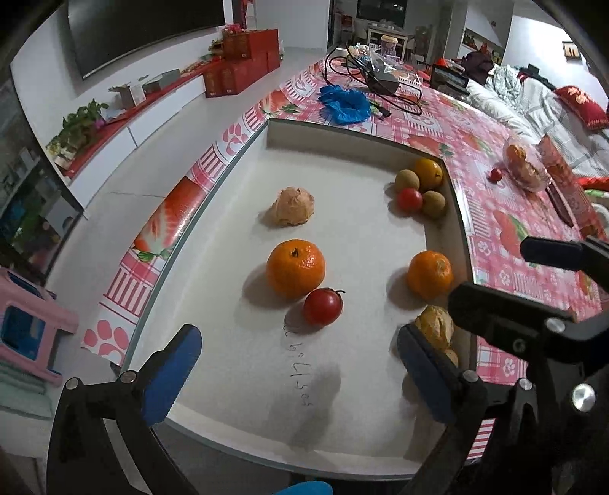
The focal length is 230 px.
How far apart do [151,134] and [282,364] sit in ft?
5.834

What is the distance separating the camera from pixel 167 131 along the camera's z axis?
1290 millimetres

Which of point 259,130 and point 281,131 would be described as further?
point 281,131

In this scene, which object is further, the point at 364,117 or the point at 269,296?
the point at 364,117

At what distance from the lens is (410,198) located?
0.634ft

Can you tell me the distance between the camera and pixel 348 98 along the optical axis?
311 millimetres

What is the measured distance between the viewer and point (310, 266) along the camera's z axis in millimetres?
140

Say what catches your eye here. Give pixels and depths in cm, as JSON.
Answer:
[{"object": "shallow white tray", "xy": [342, 167], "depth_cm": 23.5}, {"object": "papery husked fruit", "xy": [292, 206], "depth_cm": 17.8}, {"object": "red tomato", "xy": [323, 307], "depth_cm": 13.6}, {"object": "orange", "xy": [295, 267], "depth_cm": 13.7}]

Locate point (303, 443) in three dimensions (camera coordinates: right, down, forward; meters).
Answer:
(0.003, 0.112, 0.111)

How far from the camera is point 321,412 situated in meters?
0.122

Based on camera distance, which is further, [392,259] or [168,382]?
[392,259]

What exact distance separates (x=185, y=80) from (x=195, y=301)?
6.593ft

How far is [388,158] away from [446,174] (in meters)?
0.068

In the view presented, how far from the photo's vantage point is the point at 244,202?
0.206 m

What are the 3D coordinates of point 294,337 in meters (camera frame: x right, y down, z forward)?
(-0.002, 0.050, 0.146)

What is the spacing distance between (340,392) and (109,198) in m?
1.461

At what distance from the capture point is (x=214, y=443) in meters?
0.087

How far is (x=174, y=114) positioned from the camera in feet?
4.470
